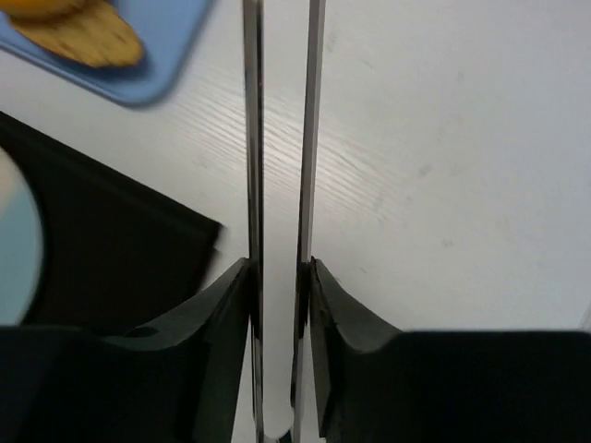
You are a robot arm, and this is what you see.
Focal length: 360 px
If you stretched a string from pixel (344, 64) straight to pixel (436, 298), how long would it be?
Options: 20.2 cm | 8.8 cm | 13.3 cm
20.2 cm
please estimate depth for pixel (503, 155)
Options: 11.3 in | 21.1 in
11.3 in
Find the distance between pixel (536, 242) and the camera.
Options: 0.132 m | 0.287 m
0.287 m
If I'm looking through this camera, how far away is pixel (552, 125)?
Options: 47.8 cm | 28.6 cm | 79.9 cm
28.6 cm
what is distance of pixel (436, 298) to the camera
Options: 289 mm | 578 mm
289 mm
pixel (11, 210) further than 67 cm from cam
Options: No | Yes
No
